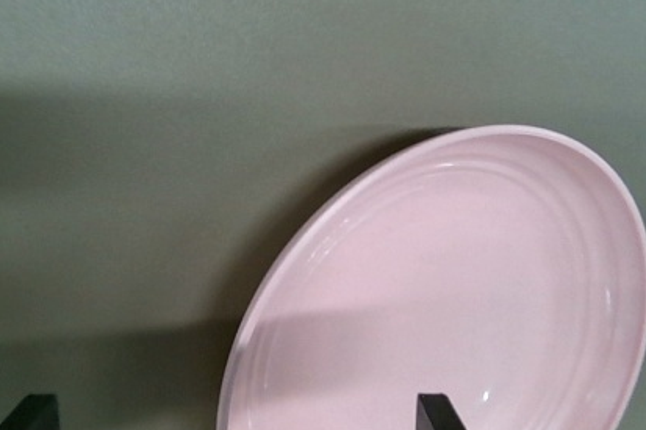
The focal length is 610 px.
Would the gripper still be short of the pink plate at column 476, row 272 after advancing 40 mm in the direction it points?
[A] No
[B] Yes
B
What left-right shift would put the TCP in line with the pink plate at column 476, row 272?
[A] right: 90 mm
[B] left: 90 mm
A
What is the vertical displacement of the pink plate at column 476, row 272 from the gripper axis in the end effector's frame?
up: 17 mm
